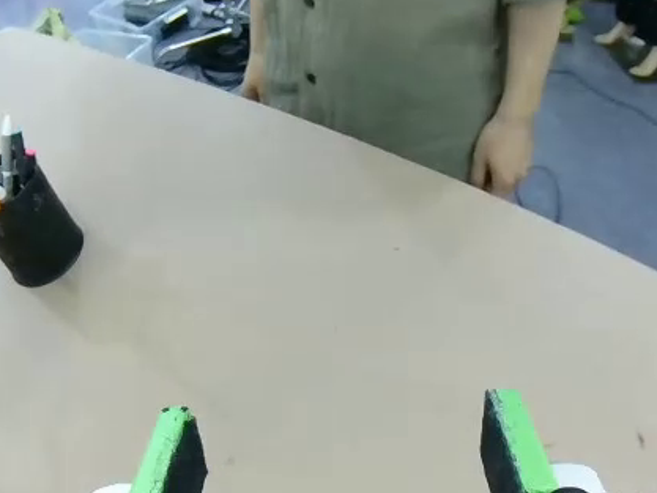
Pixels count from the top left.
the spot at pixel (x=82, y=391) depth estimate (m):
0.41
the spot at pixel (x=400, y=205) depth estimate (m):
0.49
the spot at pixel (x=330, y=32) depth estimate (m):
0.62
